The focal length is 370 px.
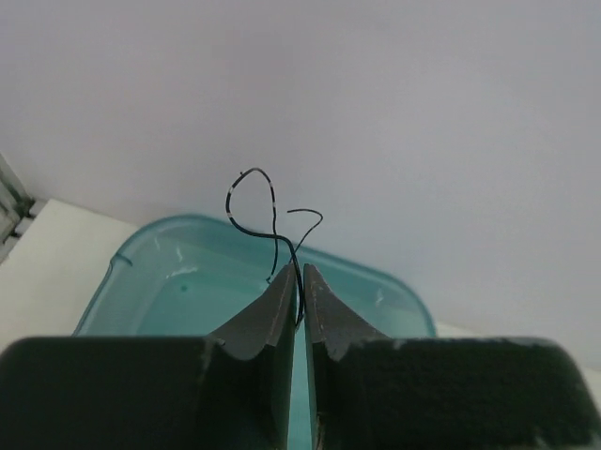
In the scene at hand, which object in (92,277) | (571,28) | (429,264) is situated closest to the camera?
(571,28)

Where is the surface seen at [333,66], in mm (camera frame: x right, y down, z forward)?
(20, -105, 234)

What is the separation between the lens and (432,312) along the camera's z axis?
0.51 metres

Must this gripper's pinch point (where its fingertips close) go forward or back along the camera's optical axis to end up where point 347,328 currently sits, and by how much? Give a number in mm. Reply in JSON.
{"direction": "back", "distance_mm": 66}

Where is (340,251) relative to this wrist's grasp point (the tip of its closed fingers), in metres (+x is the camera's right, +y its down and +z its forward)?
(0.045, 0.007, 0.278)

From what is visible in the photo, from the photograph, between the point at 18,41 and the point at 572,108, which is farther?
the point at 18,41

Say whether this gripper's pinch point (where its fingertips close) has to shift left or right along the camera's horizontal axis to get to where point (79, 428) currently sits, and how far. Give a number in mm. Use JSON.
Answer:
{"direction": "left", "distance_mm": 16}

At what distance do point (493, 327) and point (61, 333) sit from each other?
0.54 m

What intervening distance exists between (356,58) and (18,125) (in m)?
0.34

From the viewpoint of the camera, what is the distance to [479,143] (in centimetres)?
25.8

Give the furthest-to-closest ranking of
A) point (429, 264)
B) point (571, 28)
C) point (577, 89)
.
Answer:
point (429, 264), point (577, 89), point (571, 28)

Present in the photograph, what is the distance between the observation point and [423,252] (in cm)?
38.9

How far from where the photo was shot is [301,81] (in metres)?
0.25

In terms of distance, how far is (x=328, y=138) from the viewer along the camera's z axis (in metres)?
0.29

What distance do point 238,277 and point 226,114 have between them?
9.27 inches

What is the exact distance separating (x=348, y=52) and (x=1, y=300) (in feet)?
1.48

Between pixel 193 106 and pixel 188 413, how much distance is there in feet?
0.96

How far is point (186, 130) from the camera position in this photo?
315 millimetres

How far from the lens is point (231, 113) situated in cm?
28.7

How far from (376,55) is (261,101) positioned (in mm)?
90

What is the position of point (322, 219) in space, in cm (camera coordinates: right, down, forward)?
(2.0, -1.1, 38.1)

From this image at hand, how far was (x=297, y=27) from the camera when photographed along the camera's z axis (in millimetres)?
218

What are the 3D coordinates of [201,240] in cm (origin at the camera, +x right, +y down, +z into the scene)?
(-12.0, 1.1, 43.6)

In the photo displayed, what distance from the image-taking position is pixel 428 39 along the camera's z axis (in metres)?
0.21

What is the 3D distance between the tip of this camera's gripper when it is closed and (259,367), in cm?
10.8

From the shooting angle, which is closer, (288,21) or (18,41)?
(288,21)

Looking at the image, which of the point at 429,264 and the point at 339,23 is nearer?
the point at 339,23
